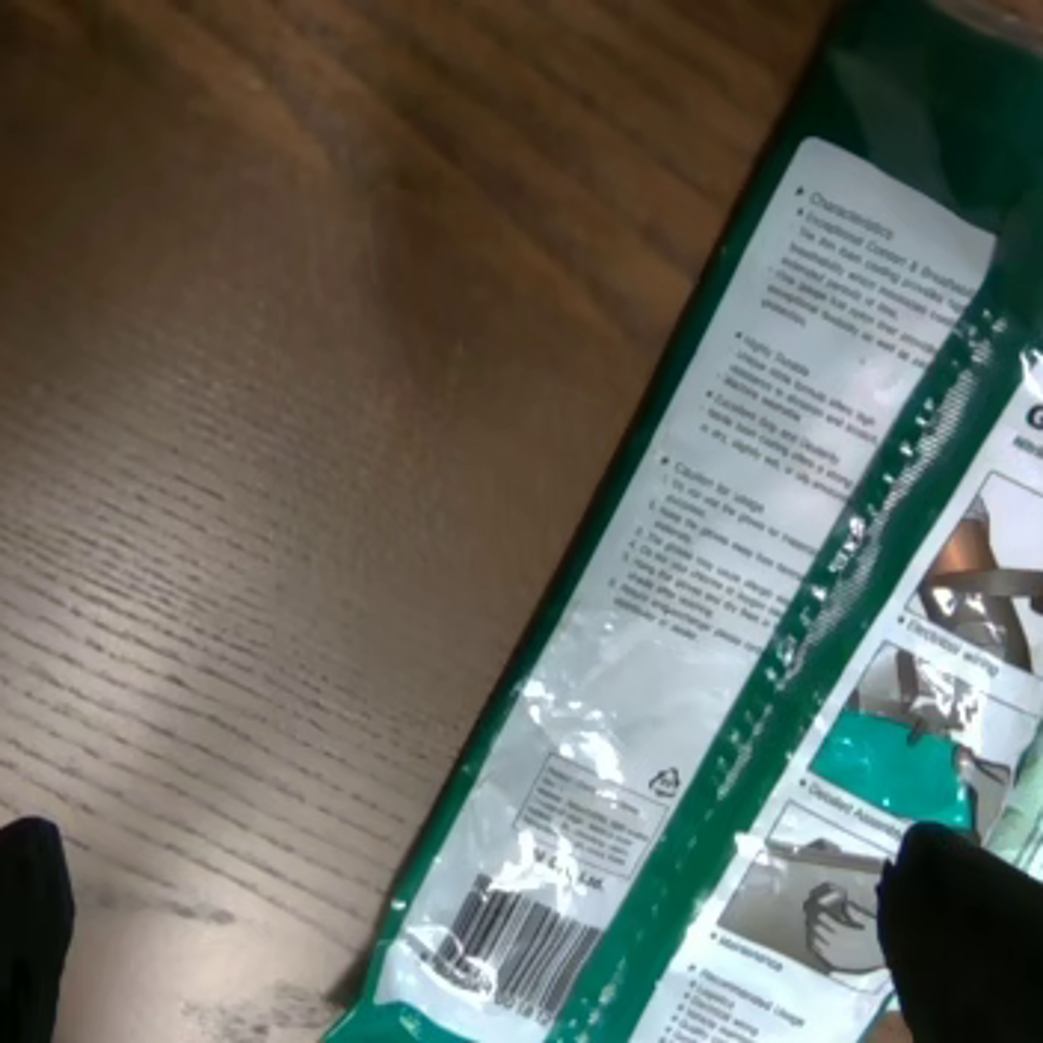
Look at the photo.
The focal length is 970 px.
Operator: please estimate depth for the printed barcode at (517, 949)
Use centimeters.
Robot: Approx. 25.1 cm.
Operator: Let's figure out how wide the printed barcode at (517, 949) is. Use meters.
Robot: Approx. 0.036 m.
